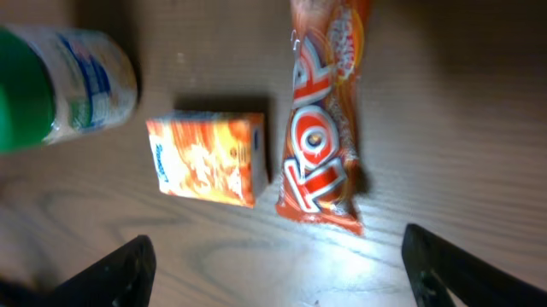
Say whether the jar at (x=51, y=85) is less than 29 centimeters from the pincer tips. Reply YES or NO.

YES

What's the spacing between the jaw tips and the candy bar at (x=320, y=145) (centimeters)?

6.0 centimeters

